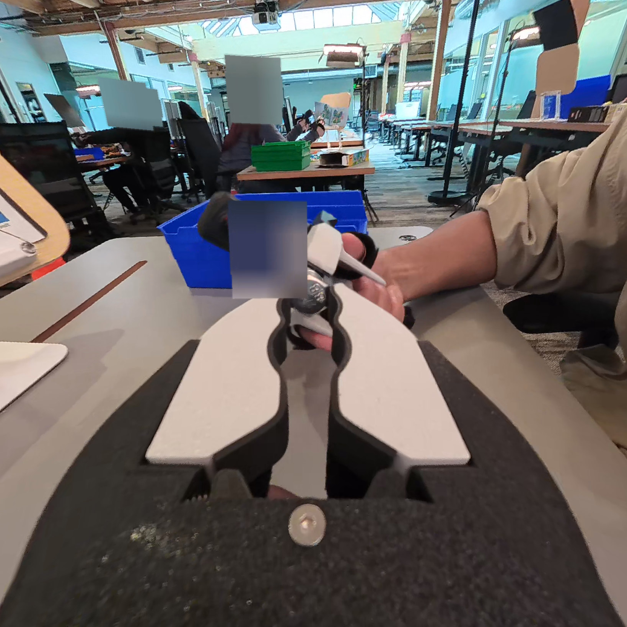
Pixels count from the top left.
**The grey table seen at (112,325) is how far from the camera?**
From the lens, the grey table seen at (112,325) is about 0.42 m away.

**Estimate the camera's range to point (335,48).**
The estimated depth of point (335,48) from the camera is 2.20 m.

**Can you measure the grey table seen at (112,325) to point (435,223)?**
The distance from the grey table seen at (112,325) to point (435,223) is 3.08 m.

